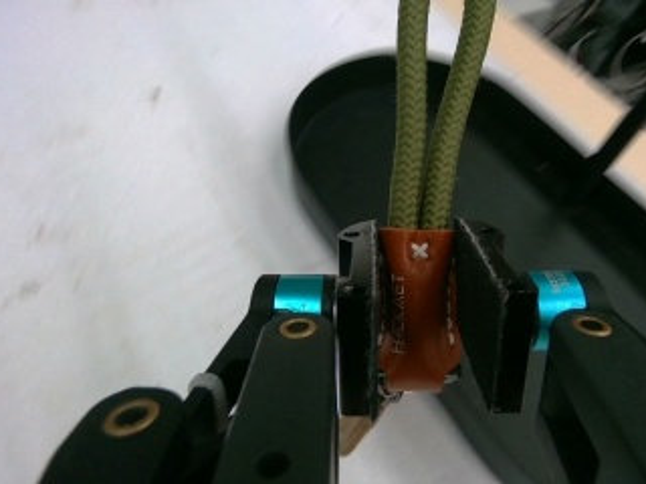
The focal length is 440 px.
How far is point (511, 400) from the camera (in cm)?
7.4
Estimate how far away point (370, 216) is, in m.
0.25
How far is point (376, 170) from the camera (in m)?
0.27
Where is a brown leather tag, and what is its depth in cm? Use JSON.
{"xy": [420, 343], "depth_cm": 8.7}
